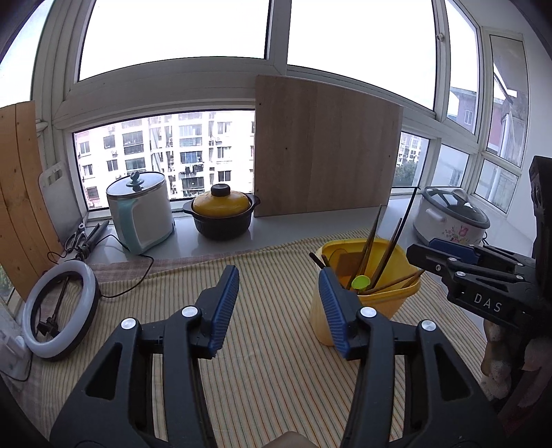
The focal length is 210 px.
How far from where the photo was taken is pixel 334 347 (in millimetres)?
283

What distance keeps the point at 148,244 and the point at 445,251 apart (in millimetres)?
551

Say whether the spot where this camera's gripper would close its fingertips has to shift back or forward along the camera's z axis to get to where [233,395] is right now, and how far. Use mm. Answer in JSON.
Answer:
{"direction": "forward", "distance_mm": 76}

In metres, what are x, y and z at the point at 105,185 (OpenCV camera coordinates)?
(-0.570, -0.107, 0.531)

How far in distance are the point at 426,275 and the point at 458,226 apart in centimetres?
16.7

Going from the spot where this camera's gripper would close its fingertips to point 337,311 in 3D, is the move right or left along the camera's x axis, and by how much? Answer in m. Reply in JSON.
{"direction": "right", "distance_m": 0.025}

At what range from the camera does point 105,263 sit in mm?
384

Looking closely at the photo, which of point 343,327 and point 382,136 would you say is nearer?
point 343,327

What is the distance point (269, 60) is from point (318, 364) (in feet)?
2.268

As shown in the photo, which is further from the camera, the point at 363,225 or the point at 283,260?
the point at 363,225

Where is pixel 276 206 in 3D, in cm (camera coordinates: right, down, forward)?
(-0.3, -3.4, 64.4)

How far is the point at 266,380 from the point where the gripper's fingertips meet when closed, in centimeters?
21.7

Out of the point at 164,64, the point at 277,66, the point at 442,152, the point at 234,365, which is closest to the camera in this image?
the point at 234,365

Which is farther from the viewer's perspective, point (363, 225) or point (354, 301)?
point (363, 225)

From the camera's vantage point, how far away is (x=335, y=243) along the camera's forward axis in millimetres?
302

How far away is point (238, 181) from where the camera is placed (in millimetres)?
687

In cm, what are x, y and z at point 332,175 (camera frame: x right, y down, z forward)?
(17.6, -13.6, 65.7)

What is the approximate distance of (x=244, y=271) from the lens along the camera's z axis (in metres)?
0.425

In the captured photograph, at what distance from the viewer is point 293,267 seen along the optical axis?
1.472 ft

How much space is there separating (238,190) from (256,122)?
0.830 feet

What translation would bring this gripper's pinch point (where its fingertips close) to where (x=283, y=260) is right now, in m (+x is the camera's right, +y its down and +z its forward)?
(0.013, 0.059, 0.337)

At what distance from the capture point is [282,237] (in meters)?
0.555

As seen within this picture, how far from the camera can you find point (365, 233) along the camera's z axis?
1.885ft

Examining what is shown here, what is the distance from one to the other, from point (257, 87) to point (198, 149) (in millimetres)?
259

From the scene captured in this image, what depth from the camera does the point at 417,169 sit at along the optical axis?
37.29 inches

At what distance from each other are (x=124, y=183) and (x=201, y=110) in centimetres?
29.7

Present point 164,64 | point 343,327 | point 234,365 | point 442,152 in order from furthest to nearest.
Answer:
point 442,152
point 164,64
point 234,365
point 343,327
